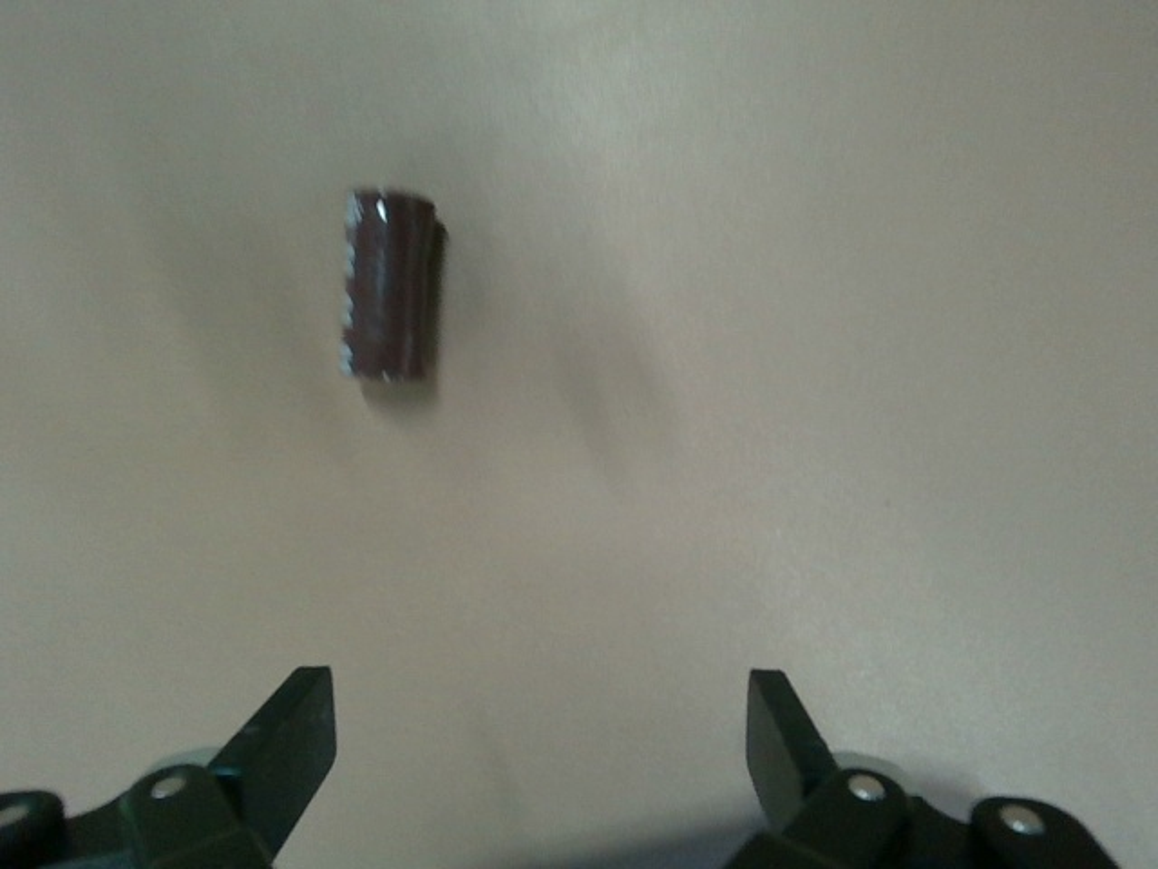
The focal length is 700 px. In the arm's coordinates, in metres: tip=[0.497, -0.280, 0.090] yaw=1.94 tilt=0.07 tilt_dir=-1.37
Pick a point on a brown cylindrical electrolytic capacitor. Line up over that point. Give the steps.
Brown cylindrical electrolytic capacitor: at (391, 227)
Where the gripper would land: (576, 589)
Gap right in the picture ≈ -0.055 m
Gap up in the picture ≈ 0.129 m
Picture right, in the arm's axes = (cos(yaw), sin(yaw)) = (cos(1.94), sin(1.94)) = (-0.361, 0.933)
Picture up, in the arm's axes = (-sin(yaw), cos(yaw)) = (-0.933, -0.361)
Move = gap right × picture right + gap up × picture up = -0.055 × (-0.361, 0.933) + 0.129 × (-0.933, -0.361) = (-0.101, -0.098) m
Target = tip + move = (0.497, -0.280) + (-0.101, -0.098) = (0.396, -0.378) m
Distance to move = √((-0.101)² + (-0.098)²) = 0.141 m
Already lined up (within 0.02 m)? 0.141 ≥ 0.02, so no
